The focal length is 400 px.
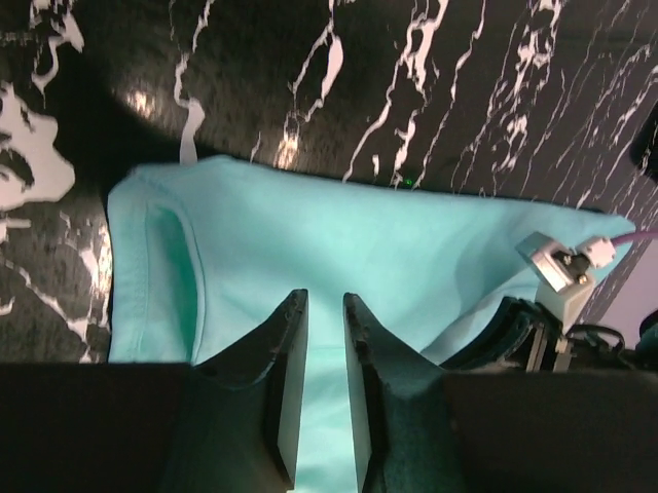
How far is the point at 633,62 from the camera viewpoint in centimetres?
36.1

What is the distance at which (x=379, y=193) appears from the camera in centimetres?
24.3

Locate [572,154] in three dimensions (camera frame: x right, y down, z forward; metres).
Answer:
(0.227, -0.090, 0.373)

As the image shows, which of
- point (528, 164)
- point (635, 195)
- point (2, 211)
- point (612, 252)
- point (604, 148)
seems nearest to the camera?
point (2, 211)

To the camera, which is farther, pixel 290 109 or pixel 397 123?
pixel 397 123

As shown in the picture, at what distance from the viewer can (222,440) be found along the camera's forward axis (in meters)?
0.05

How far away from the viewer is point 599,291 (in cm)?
64.1

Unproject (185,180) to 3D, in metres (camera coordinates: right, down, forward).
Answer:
(-0.062, -0.030, 0.171)

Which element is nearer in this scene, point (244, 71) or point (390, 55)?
point (244, 71)

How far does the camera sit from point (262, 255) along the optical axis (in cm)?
20.9

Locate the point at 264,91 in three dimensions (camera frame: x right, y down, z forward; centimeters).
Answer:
(-2.9, -7.0, 17.7)

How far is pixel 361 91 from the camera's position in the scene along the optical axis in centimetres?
20.6

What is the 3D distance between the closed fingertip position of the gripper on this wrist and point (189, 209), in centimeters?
7.6

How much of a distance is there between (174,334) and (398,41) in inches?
7.38

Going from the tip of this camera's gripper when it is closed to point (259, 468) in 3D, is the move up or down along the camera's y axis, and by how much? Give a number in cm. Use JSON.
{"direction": "down", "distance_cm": 1.9}

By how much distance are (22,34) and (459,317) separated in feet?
1.11

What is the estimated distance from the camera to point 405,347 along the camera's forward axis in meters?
0.09

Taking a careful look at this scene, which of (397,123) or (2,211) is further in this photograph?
(397,123)

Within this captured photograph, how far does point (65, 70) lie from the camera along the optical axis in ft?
0.44

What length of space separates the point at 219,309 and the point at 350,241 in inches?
3.41

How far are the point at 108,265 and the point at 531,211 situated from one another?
0.34 meters

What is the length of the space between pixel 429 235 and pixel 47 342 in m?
0.23

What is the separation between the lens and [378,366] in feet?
0.26

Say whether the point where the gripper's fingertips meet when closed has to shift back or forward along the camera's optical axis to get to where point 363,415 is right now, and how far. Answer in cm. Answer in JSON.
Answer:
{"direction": "back", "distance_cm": 7.2}

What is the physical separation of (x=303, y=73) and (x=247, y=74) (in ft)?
0.09

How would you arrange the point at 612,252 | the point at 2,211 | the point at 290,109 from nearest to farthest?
the point at 2,211 → the point at 290,109 → the point at 612,252

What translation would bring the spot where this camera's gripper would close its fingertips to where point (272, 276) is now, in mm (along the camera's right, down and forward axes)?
(-29, -5, 69)
